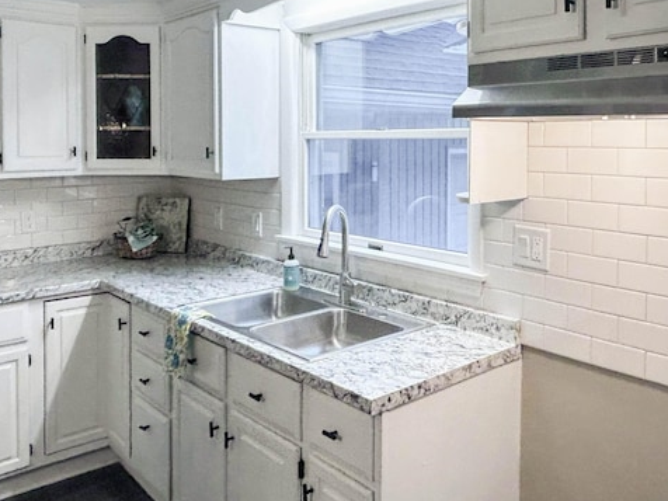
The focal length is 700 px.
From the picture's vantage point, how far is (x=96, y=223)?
12.6 ft

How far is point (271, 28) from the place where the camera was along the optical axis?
3.13 m

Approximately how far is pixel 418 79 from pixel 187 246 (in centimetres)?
182

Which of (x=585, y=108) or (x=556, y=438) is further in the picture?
(x=556, y=438)

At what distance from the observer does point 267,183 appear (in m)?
3.32

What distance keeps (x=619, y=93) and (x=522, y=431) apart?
1.18 meters

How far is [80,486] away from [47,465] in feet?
0.60

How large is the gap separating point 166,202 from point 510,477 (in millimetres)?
2466

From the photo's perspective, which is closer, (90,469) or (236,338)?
(236,338)

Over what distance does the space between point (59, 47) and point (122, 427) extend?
5.95ft

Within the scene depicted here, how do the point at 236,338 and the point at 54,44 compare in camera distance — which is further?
the point at 54,44

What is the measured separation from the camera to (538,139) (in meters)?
2.12

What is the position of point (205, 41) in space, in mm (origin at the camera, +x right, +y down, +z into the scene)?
(-574, -937, 3134)

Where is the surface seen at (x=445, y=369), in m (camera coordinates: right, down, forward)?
(0.31, 0.33, 1.95)

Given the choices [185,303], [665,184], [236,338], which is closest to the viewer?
[665,184]

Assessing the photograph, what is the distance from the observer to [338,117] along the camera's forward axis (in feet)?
9.94

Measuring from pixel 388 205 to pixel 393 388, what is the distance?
3.73ft

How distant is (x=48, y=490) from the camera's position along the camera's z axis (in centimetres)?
321

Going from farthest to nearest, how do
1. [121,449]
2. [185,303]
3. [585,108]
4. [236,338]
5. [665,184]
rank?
[121,449] > [185,303] > [236,338] > [665,184] > [585,108]

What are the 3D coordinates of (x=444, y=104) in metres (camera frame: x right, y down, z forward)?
(0.40, -0.53, 2.51)

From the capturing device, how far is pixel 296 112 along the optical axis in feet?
10.4

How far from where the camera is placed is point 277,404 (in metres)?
2.13

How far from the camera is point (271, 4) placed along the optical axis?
274 cm
